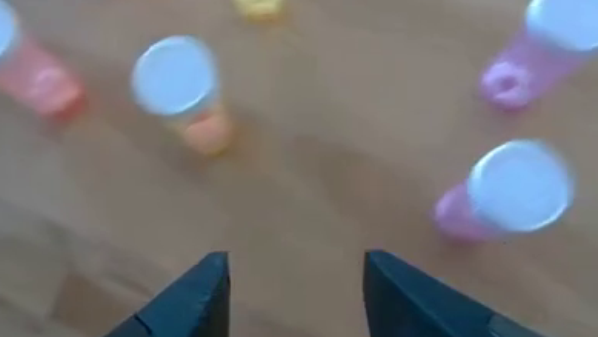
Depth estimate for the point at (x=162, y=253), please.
approximately 0.209 m

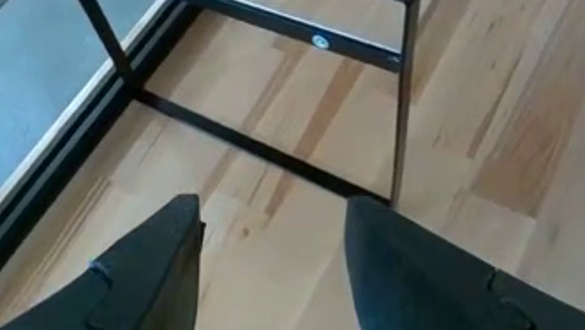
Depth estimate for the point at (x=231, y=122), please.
approximately 0.390 m

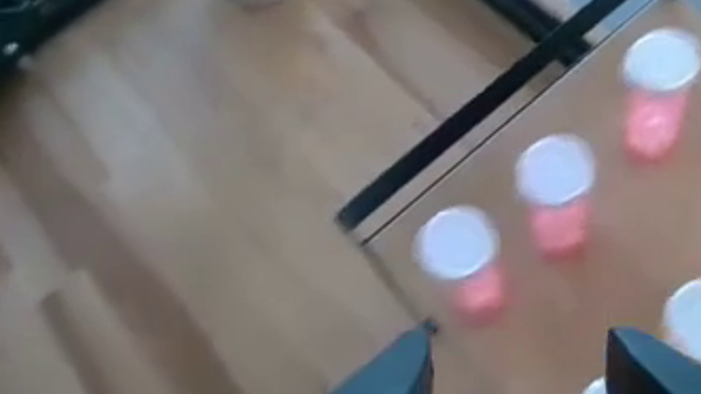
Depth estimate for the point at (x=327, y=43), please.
approximately 0.582 m

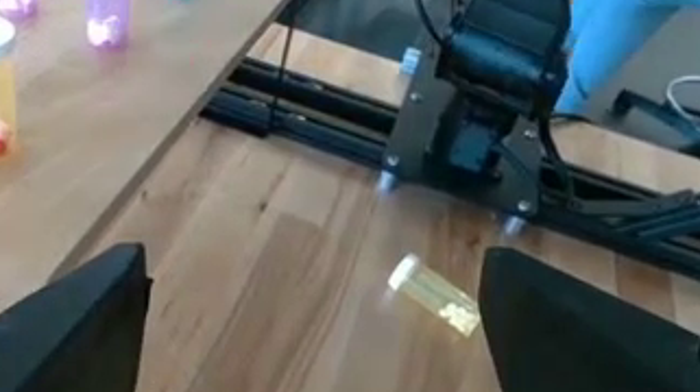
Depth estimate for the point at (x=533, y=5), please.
approximately 0.509 m

